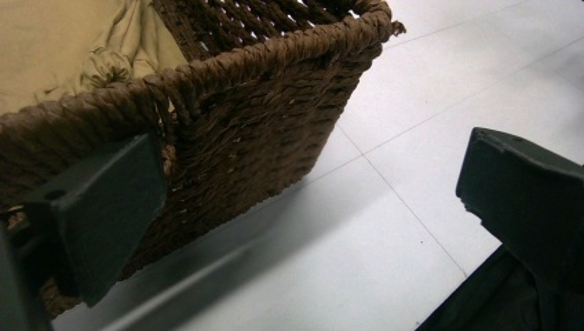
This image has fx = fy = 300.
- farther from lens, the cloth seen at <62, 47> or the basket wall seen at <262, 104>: The cloth.
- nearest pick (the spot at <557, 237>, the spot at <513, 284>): The spot at <557, 237>.
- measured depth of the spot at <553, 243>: 6.3 cm.
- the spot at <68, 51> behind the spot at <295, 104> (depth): 8.6 cm.
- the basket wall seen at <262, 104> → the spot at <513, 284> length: 20.2 cm.
